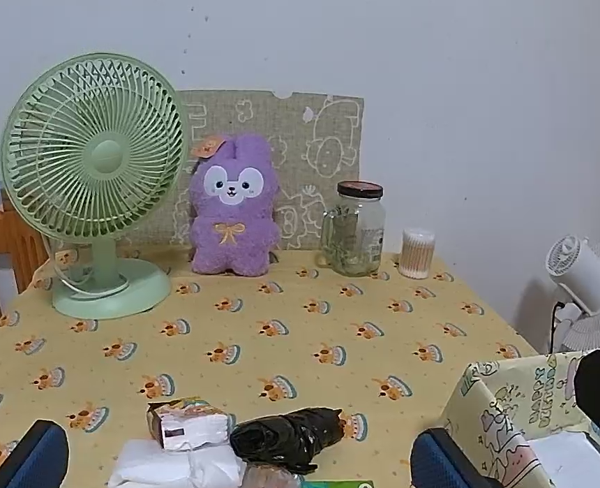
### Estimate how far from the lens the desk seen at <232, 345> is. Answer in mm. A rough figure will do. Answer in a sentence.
I'd say 463 millimeters.

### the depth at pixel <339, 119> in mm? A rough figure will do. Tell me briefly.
717 millimeters or so.

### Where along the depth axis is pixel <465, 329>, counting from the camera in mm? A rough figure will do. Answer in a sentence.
It's roughly 537 millimeters from the lens.

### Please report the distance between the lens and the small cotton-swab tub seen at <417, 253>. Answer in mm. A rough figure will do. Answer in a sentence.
That's 686 millimeters.

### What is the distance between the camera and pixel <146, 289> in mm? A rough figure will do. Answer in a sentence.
I'd say 552 millimeters.

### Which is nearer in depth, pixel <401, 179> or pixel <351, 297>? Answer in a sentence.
Pixel <351, 297> is the nearer one.

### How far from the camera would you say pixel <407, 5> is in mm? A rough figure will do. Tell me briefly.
Roughly 667 millimeters from the viewpoint.

